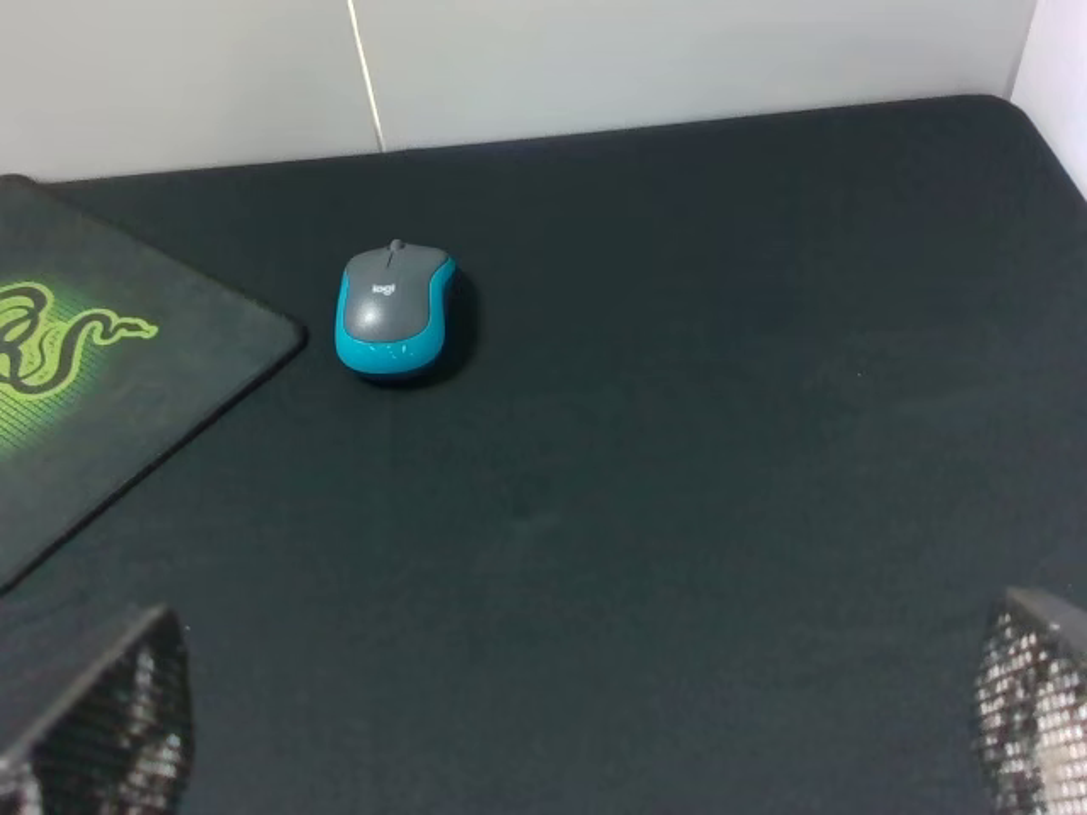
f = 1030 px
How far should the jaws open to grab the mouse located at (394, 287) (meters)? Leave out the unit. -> 0.055
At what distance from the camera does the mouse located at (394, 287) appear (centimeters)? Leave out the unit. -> 50.2
